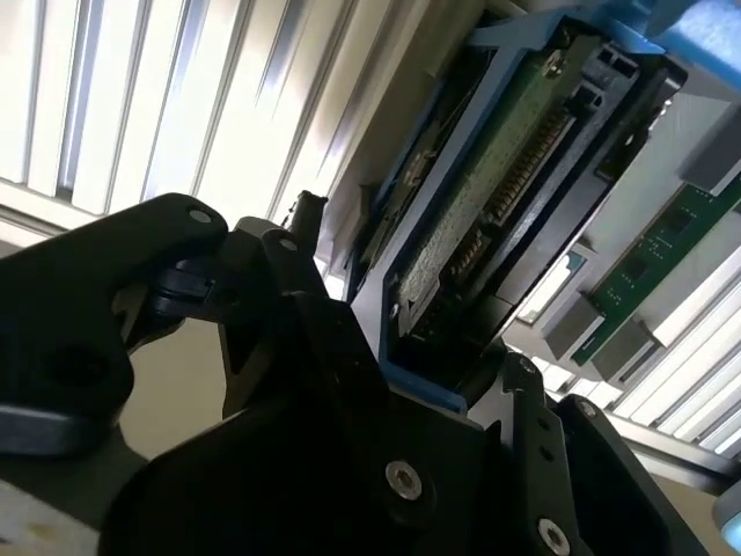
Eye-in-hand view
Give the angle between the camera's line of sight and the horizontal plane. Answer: Approx. 59°
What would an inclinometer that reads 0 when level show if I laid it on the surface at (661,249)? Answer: Approx. 76°
